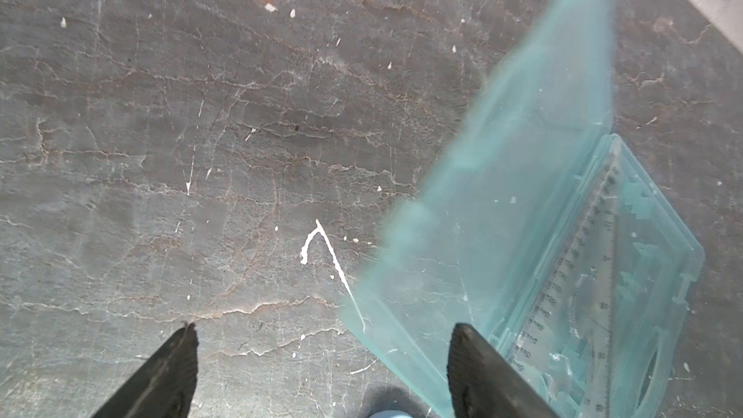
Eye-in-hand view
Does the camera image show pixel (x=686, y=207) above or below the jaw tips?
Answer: Above
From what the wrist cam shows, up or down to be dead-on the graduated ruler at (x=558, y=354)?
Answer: down
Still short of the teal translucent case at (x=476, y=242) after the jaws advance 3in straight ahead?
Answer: Yes
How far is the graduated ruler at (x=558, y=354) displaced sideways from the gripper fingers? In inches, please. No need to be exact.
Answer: right: 7
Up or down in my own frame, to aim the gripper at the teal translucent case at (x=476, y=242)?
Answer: down
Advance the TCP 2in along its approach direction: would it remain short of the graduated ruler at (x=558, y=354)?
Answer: Yes
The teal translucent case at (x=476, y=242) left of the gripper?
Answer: No
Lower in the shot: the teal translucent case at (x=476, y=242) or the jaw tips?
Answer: The jaw tips
